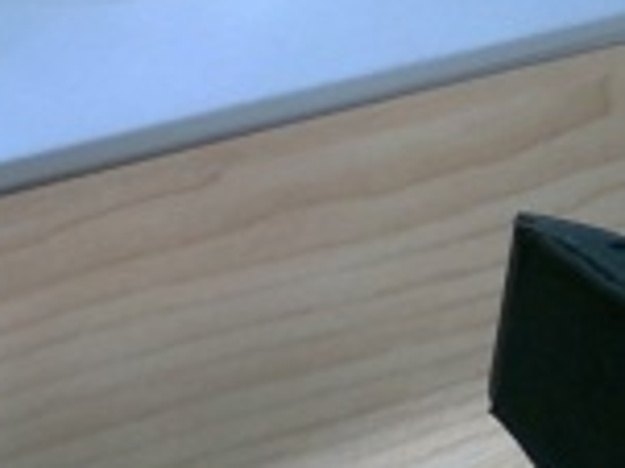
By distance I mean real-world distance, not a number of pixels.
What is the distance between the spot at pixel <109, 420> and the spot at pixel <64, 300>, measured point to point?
0.030 metres
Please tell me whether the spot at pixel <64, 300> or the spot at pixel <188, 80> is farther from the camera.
the spot at pixel <188, 80>
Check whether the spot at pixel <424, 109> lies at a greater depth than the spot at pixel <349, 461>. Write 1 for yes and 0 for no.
1
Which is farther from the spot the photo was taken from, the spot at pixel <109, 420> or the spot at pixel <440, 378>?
the spot at pixel <440, 378>
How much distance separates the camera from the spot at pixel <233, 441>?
0.190 metres
